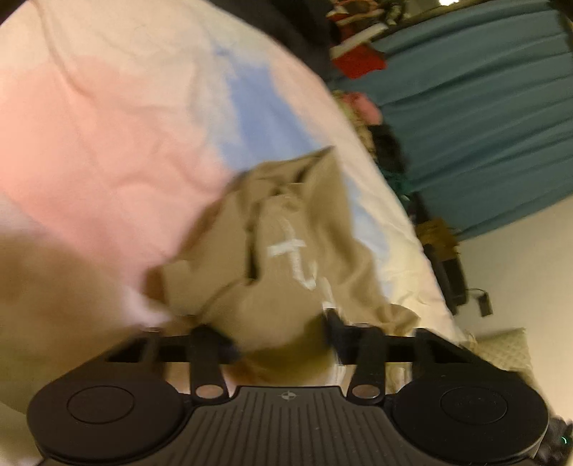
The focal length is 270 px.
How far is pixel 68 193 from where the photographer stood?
8.8 cm

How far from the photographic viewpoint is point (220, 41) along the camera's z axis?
0.234 metres

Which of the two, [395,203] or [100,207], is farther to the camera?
[395,203]

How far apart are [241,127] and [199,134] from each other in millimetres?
56

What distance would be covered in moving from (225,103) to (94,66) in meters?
0.123

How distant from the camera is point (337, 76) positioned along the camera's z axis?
118.8 cm

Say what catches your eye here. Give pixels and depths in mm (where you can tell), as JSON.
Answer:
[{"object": "tan garment", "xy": [286, 251]}, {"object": "pastel bedsheet", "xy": [107, 143], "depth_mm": 109}]

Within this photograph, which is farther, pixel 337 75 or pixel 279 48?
pixel 337 75

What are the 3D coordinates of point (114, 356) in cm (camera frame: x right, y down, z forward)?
(-5.8, 3.5, 7.1)

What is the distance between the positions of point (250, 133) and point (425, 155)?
1.633 metres

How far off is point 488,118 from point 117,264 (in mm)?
1880

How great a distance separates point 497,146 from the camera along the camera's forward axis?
1.268 m

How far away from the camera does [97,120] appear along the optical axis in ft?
0.347

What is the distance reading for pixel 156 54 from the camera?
153 millimetres

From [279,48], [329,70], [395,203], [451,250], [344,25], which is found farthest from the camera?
[451,250]

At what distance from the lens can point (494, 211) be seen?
5.307 ft

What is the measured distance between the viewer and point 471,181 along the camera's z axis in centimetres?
151.3

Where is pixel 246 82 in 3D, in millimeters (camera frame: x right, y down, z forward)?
(-45, -184, 251)
